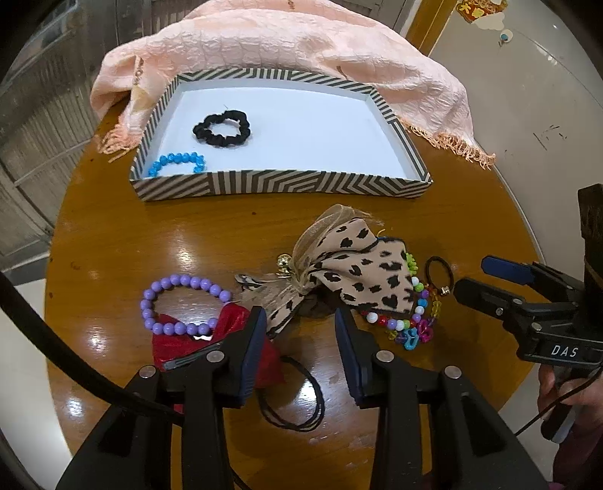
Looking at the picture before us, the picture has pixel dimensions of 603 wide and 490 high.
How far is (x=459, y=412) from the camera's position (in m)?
0.046

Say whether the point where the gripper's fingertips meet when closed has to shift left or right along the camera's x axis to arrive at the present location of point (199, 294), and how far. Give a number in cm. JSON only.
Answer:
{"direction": "left", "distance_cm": 8.2}

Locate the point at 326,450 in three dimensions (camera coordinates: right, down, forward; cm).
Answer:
(2.0, 16.2, 13.8)

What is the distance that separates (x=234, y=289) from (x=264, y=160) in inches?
5.71

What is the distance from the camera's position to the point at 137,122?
8.14 inches

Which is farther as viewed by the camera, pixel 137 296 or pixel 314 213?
pixel 314 213

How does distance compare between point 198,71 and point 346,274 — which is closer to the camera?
point 346,274

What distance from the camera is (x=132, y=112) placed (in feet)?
0.653

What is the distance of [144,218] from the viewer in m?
0.187

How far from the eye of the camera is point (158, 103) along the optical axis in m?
0.201

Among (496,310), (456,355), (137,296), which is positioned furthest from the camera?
(456,355)

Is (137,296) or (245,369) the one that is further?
(137,296)

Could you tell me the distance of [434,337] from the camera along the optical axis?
19.9cm

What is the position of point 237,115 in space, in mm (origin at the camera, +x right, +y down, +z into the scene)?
(-78, -166, 237)

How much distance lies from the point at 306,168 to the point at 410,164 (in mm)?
147

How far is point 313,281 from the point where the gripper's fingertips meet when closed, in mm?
21

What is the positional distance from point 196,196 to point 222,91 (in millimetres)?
209

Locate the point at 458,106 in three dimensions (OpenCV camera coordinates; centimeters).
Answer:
(32.6, -30.5, 32.7)

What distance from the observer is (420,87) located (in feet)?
0.973

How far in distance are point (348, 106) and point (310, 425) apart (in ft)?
1.393

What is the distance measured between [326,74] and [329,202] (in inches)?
10.09

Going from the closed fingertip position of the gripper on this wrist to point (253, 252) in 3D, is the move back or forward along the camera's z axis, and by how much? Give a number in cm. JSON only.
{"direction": "forward", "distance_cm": 6.7}

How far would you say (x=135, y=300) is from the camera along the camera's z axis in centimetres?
15.7

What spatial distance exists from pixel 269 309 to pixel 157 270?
0.108m

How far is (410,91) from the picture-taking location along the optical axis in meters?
0.312

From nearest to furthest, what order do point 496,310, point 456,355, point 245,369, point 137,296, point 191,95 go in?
point 245,369 → point 496,310 → point 137,296 → point 456,355 → point 191,95

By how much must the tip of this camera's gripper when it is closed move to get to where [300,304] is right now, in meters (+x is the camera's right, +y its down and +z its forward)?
(-0.001, 0.000, 0.023)
